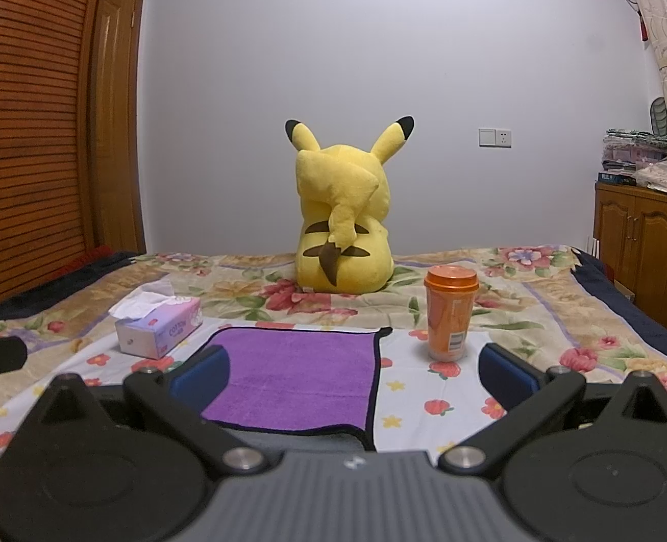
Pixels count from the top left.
### Estimate depth: the point at x=537, y=380. Report lengths in metres.
I'd say 0.09 m.

### In this image, which is closer: the point at x=650, y=441 or the point at x=544, y=50?
It's the point at x=650, y=441.

### How far away from the viewer does the point at x=494, y=140 sit (metres)?
About 1.67 m.

### What is the distance between the camera and the point at x=233, y=328 (metres)?
Depth: 0.67 m.

### Along the viewing direction, how far away is the point at x=500, y=62 (metres)?
Estimated at 1.55 m.

### What depth does the camera see the point at x=532, y=18 at (metres)?
The camera is 1.44 m from the point at x=532, y=18.

